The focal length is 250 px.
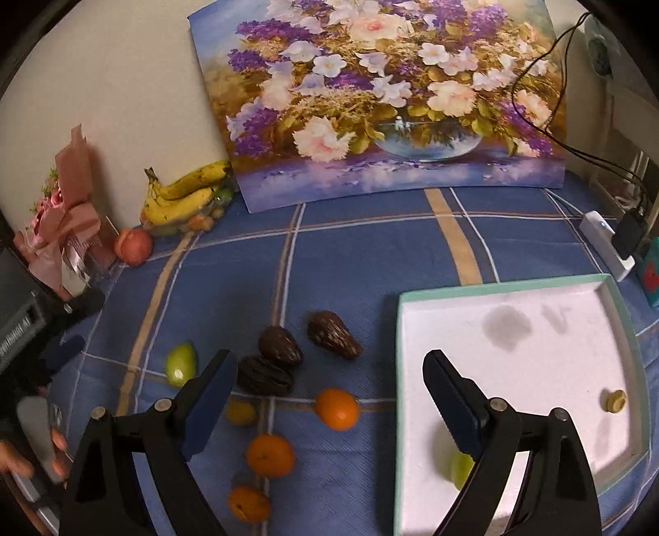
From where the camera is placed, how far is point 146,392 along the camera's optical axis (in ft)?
0.796

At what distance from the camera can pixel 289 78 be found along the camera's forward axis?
0.869 ft

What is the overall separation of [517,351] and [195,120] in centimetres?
59.6

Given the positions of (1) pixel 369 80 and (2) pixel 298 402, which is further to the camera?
(1) pixel 369 80

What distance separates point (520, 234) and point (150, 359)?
0.529 meters

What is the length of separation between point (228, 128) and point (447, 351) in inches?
16.38

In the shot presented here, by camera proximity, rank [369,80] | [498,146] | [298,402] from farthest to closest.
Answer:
[498,146] > [369,80] > [298,402]

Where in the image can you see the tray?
(618,330)

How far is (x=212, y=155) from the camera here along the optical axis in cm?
41.7

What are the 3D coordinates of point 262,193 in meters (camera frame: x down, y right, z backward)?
(-0.149, -0.108, -0.390)

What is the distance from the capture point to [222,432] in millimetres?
203

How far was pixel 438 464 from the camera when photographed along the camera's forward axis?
0.492 ft

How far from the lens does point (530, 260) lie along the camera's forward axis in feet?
0.769

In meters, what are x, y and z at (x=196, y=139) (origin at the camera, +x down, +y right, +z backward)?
(-0.282, -0.257, -0.385)

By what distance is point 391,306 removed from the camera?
0.815 feet

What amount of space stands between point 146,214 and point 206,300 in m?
0.274

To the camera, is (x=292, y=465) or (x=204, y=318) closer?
(x=292, y=465)

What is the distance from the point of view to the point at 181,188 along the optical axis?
0.392 meters
